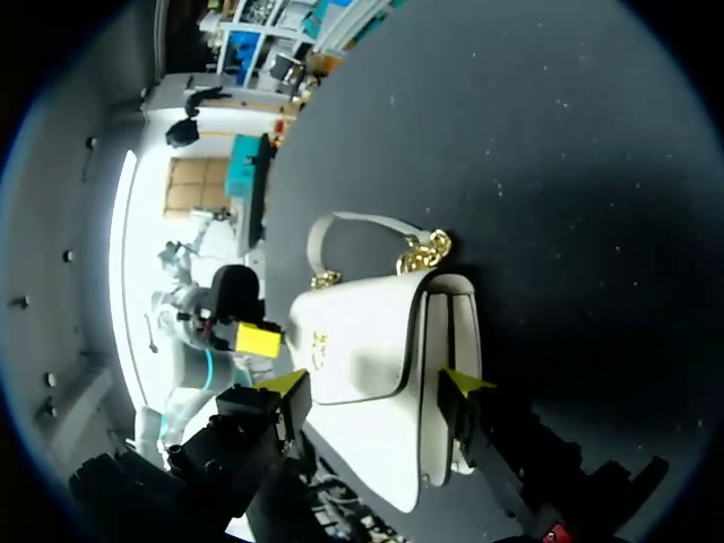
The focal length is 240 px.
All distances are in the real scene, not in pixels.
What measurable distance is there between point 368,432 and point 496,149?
0.565ft

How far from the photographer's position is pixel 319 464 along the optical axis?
103.1 centimetres

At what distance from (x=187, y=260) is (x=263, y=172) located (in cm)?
69.5

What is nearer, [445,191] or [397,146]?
[445,191]

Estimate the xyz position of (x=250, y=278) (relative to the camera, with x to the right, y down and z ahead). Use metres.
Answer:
(-0.170, -0.004, 0.300)

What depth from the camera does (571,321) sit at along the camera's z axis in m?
0.080

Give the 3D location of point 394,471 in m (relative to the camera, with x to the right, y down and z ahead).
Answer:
(0.010, 0.094, 0.092)

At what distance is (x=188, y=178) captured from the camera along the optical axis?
2.225 m

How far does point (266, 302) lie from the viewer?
64.7 cm

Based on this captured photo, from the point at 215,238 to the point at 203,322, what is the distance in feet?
9.274

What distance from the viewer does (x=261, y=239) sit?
48.59 inches

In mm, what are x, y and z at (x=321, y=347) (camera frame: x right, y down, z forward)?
(-37, 47, 164)

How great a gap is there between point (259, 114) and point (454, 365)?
3741mm

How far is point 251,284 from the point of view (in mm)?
302

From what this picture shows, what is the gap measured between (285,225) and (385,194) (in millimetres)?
327

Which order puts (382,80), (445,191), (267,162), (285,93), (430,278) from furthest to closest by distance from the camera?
1. (285,93)
2. (267,162)
3. (382,80)
4. (445,191)
5. (430,278)

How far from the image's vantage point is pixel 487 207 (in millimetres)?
118

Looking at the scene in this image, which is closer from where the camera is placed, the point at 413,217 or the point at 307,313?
the point at 413,217

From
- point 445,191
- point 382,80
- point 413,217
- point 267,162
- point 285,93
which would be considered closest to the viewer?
point 445,191

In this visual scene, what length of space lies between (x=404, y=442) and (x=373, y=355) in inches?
1.76

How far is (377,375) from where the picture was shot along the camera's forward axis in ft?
0.347

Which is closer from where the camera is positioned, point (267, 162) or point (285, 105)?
point (267, 162)

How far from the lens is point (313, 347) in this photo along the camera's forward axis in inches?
6.92
